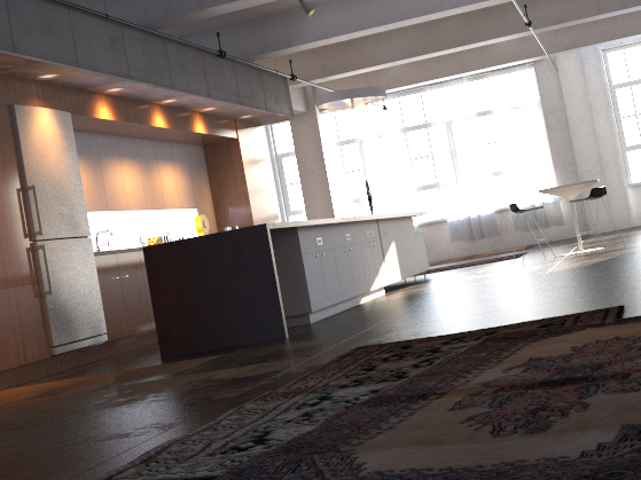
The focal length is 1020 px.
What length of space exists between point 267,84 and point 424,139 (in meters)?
8.13

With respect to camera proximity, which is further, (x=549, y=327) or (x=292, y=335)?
(x=292, y=335)

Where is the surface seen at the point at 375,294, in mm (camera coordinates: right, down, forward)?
(652, 644, 11965)

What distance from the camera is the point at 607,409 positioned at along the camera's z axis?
2990 mm

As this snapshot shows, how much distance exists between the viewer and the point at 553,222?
823 inches

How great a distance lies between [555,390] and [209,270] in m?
5.39

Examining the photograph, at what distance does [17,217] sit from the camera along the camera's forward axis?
9009mm

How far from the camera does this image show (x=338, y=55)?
16.6 m

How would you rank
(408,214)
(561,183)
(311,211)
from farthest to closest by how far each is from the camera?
1. (561,183)
2. (311,211)
3. (408,214)

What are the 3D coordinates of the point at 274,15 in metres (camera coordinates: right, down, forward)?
(-0.63, -3.08, 13.83)

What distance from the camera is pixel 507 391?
3.66 meters

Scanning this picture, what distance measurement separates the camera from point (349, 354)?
239 inches

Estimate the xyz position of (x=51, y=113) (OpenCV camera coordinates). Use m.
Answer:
(-2.54, -1.20, 9.67)

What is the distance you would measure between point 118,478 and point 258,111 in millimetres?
10920

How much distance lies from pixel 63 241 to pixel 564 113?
1393 cm

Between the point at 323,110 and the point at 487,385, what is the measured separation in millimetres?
11047

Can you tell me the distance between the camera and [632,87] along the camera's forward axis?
20.8 meters

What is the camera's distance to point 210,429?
4139 mm

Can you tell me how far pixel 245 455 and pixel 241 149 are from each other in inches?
439

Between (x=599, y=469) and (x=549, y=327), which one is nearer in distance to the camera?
(x=599, y=469)

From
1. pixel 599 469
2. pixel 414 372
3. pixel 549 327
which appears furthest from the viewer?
pixel 549 327

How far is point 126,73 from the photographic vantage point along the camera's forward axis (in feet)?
33.9

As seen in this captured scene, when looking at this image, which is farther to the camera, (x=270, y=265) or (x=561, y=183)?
(x=561, y=183)
